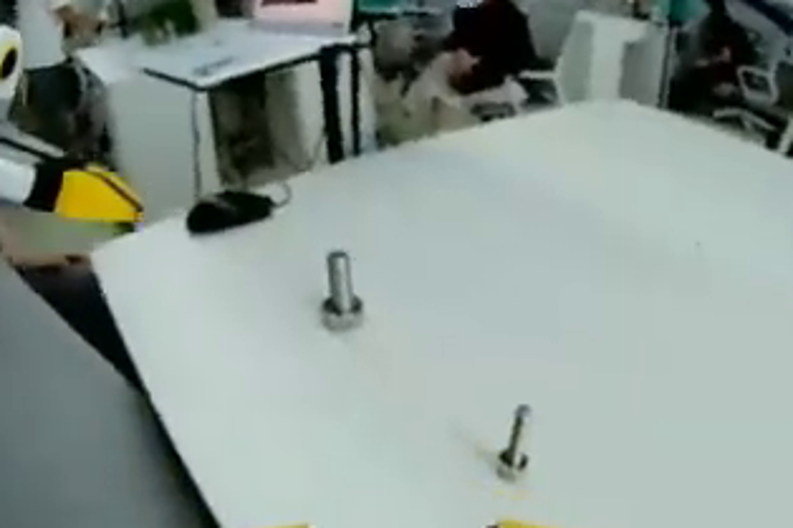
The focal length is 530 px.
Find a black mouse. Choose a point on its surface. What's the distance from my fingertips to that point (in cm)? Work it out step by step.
Where the fingertips would meet: at (420, 508), depth: about 12.8 cm
Black mouse: at (226, 210), depth: about 63.6 cm
Ahead = object depth - fingertip depth = 63.6 - 12.8 = 50.8 cm
Right of the fingertips: about -19.7 cm
Down from the fingertips: about -15.4 cm
Distance = sqrt(ahead^2 + right^2 + down^2) = sqrt(50.8^2 + (-19.7)^2 + (-15.4)^2) = 56.6 cm
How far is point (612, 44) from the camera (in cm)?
349.6
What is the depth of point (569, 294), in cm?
50.3
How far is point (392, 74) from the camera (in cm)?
299.6
